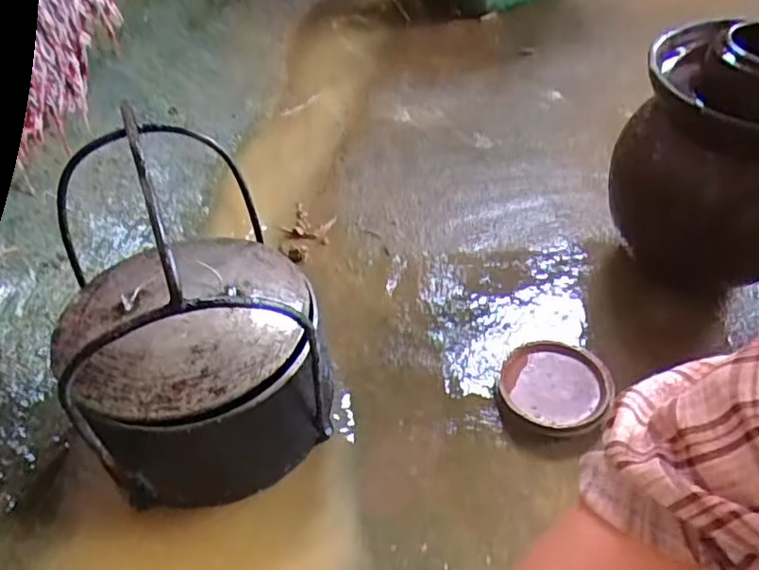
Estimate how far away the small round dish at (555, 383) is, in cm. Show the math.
Opposite edges: (495, 389), (614, 389)
Actual size ≈ 13.1 cm
Apparent size = 614 - 495 = 119 px
Focal length ≈ 640 px
Distance = focal length * actual size / apparent size = 640 * 13.1 / 119 = 70.5 cm
